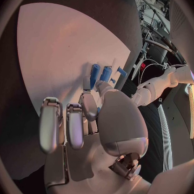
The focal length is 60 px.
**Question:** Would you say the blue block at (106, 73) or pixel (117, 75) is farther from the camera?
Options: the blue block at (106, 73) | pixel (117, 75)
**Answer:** pixel (117, 75)

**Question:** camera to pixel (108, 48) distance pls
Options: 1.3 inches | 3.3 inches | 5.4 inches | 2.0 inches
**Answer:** 5.4 inches

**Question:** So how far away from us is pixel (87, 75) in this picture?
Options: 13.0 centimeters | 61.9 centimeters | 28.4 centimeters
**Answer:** 13.0 centimeters

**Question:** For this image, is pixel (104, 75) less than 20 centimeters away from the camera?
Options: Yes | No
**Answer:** Yes

